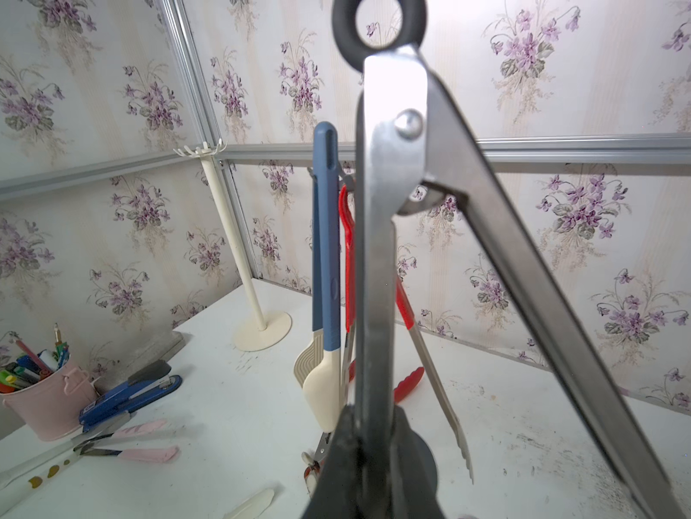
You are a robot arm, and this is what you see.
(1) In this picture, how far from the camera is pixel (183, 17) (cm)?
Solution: 73.0
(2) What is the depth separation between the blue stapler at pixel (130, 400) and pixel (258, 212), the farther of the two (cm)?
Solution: 27.8
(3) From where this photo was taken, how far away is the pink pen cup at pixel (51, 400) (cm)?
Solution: 55.3
